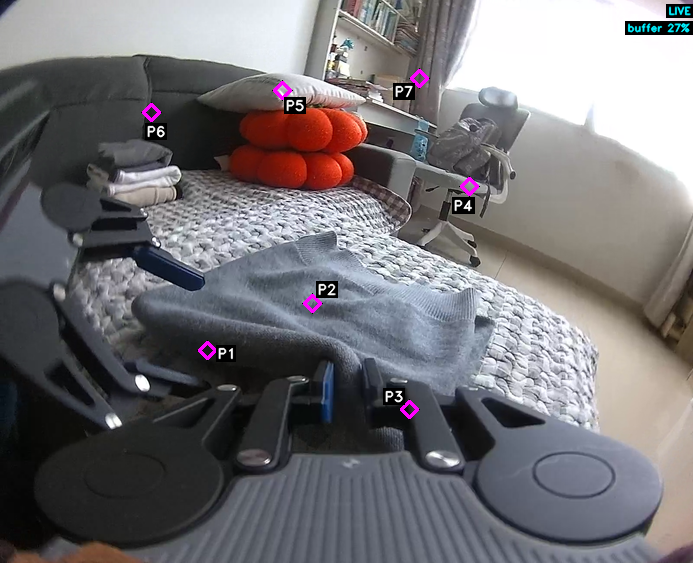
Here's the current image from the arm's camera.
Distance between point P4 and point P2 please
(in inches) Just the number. 58
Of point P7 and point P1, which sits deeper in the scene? point P7
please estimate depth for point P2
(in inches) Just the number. 12
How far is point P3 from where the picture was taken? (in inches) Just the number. 3
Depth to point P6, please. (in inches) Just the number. 29
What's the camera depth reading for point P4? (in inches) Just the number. 59
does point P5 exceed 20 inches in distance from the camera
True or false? true
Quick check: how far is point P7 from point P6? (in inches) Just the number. 77
